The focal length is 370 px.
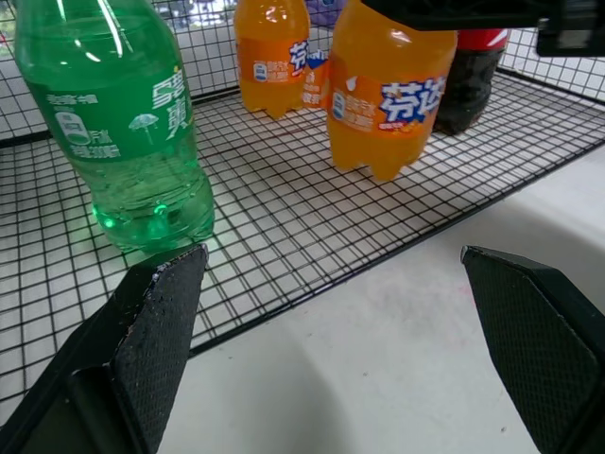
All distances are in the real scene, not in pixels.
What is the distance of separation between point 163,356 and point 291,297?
117 millimetres

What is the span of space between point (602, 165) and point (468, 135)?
0.317 feet

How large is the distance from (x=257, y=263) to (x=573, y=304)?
0.16 m

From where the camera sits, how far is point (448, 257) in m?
0.20

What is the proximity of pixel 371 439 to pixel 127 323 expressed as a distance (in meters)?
0.11

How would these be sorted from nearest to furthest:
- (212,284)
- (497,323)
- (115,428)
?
(115,428) → (497,323) → (212,284)

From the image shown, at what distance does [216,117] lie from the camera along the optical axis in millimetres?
348

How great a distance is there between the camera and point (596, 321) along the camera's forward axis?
0.06 metres

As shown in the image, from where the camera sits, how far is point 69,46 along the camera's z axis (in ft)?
0.45

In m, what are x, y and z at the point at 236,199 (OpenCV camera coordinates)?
(-0.044, -0.019, 0.253)

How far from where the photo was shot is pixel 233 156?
0.967ft

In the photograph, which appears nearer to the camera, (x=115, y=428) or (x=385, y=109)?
(x=115, y=428)

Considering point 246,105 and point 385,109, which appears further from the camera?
point 246,105

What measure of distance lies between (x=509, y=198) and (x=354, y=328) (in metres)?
0.15

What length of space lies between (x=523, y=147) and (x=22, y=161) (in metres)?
0.40

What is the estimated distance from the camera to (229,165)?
286 mm

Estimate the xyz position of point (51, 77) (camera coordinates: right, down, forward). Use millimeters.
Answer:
(-96, -58, 141)

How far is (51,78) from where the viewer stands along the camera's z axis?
5.57 inches

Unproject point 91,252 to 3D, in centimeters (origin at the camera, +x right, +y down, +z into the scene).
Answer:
(-12.3, 1.4, 21.6)

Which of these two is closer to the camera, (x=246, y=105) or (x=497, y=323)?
(x=497, y=323)

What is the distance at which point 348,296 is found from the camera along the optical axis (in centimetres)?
18.5

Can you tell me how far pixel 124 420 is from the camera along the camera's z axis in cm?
6.0

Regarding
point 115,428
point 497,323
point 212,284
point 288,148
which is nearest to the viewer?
point 115,428
